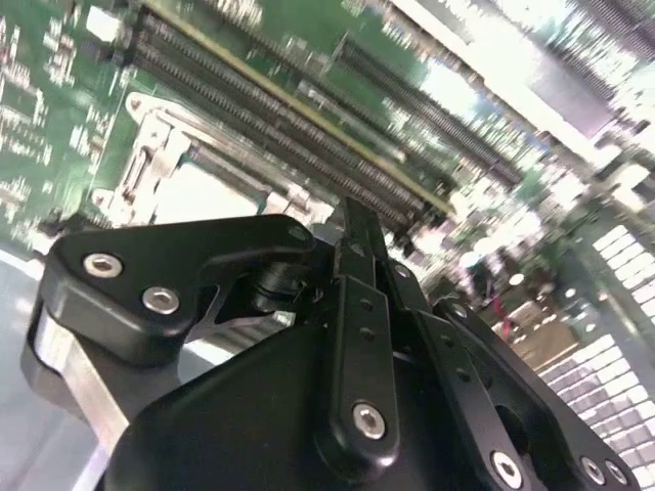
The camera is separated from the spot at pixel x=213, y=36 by 153 mm.
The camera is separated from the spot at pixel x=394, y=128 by 168 mm.
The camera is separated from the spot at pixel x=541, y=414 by 89 mm.
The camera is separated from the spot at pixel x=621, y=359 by 158 mm.
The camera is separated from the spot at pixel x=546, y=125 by 91 mm.
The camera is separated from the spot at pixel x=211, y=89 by 165 mm.
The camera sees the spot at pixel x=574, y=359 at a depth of 176 mm.
